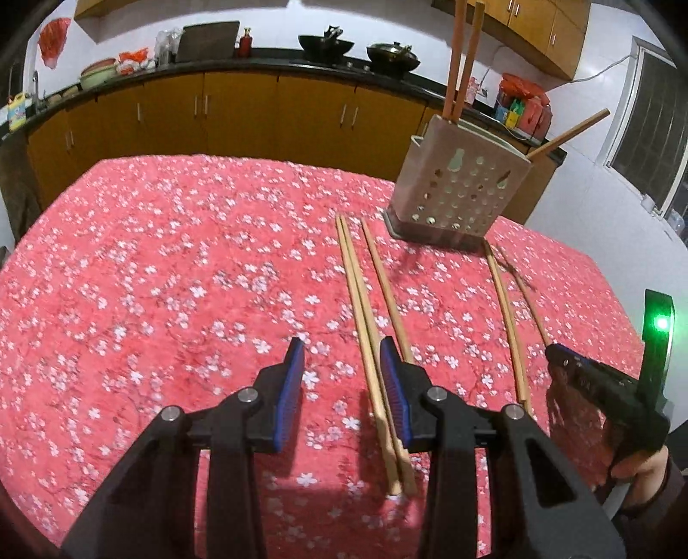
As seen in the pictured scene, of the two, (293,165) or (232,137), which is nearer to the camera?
(293,165)

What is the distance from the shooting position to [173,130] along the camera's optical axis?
1027mm

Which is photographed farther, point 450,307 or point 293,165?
point 293,165

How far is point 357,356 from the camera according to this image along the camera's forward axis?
7.15 inches

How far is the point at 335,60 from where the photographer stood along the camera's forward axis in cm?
107.2

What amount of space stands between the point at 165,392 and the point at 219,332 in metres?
0.058

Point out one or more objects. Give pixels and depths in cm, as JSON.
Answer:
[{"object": "beige perforated plastic utensil holder", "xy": [456, 189], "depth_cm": 24.6}, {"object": "table", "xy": [129, 267], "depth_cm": 17.9}]

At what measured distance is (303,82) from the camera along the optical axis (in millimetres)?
981

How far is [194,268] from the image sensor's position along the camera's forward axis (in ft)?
0.652

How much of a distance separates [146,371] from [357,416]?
0.467ft

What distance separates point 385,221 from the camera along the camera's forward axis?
0.310m

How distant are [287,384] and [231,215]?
22.4cm

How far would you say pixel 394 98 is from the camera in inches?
42.26

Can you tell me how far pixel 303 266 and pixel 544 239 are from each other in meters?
0.538

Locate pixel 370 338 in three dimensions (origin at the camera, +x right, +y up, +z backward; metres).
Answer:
(0.020, -0.042, -0.190)

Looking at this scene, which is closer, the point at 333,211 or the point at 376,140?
the point at 333,211

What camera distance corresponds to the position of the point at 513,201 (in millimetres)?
1571

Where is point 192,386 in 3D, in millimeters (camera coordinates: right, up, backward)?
(-94, -66, -136)
